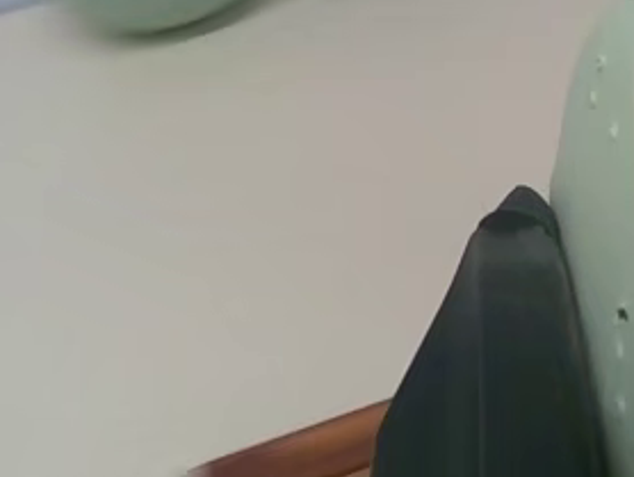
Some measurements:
the green note located at x=605, y=122 z distance from camera - 8.0 cm
depth to pixel x=559, y=373 - 6.5 cm
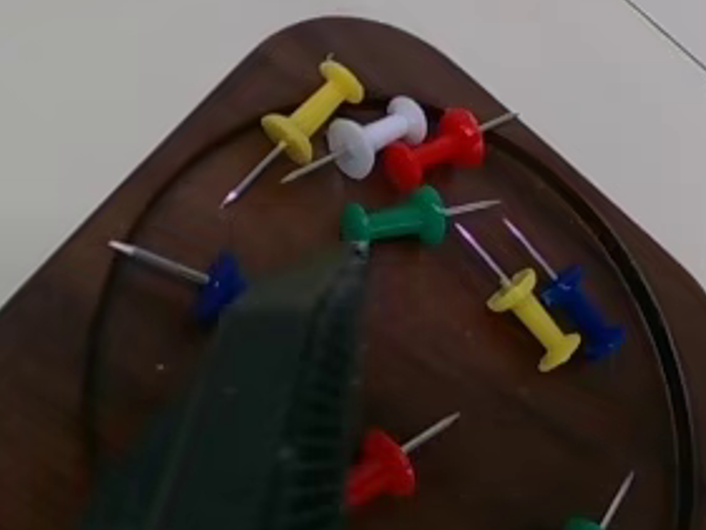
pixel x=669, y=51 z distance from camera - 25.0 cm
depth to pixel x=425, y=433 - 16.5 cm
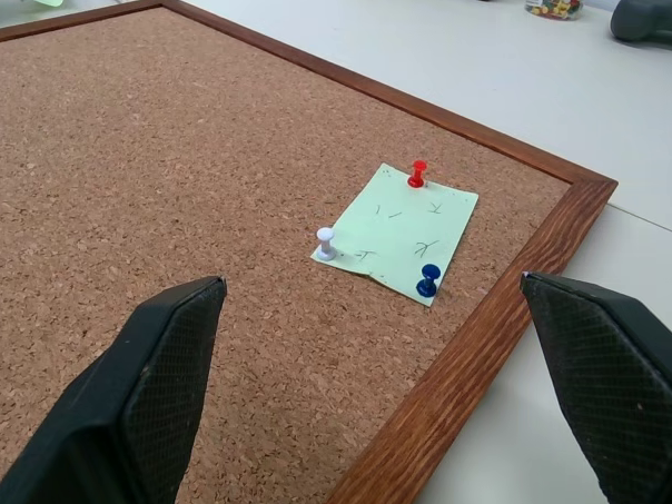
the blue pushpin located at x=427, y=283 z distance from camera - 16.9 cm
depth to the green note located at x=397, y=233 - 19.1 cm
